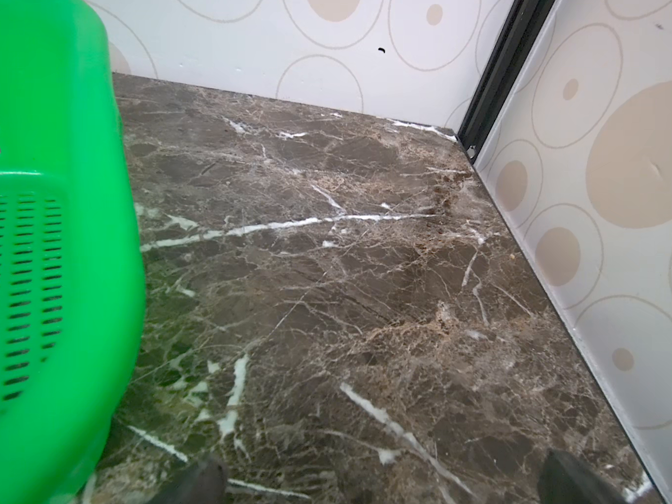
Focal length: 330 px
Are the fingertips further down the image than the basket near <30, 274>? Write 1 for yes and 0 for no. 1
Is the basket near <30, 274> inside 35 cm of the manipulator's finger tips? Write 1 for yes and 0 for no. 1
